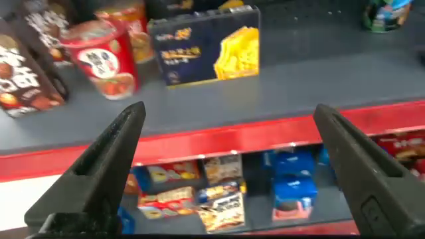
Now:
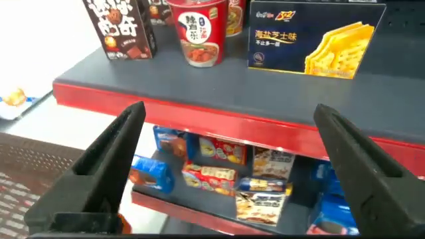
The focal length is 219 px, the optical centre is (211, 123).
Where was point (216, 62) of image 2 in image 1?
[134, 90]
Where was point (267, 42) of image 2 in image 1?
[176, 60]
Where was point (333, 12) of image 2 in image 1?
[221, 23]
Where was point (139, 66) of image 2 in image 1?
[51, 115]
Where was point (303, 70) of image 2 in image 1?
[216, 77]
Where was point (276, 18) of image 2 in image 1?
[176, 37]
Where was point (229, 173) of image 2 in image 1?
[186, 191]
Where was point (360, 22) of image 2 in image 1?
[245, 27]
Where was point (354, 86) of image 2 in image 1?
[262, 80]
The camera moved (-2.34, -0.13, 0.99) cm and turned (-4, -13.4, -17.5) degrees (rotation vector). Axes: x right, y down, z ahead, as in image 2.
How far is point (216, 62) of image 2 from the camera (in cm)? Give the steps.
In image 1: (134, 90)
Lens distortion: small
Without the rotation = (134, 90) rotated by (4, 13.4, 17.5) degrees = (202, 63)
Disparity in x = 202 − 216 = -14 px
Pixels from centre = 202 − 211 = -9 px
Depth = (focal length × move right − pixels from centre × move ahead) / disparity = (219 × (-2.34) − (-9) × 0.99) / (-14) = (-512.46 − (-8.91)) / (-14) = -503.55 / (-14) = 36.0 cm
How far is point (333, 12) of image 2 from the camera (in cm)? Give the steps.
In image 1: (221, 23)
Lens distortion: small
Without the rotation = (221, 23) rotated by (4, 13.4, 17.5) degrees = (310, 14)
Disparity in x = 310 − 333 = -23 px
Pixels from centre = 310 − 211 = 99 px
Depth = (focal length × move right − pixels from centre × move ahead) / disparity = (219 × (-2.34) − 99 × 0.99) / (-23) = (-512.46 − 98.01) / (-23) = -610.47 / (-23) = 26.5 cm
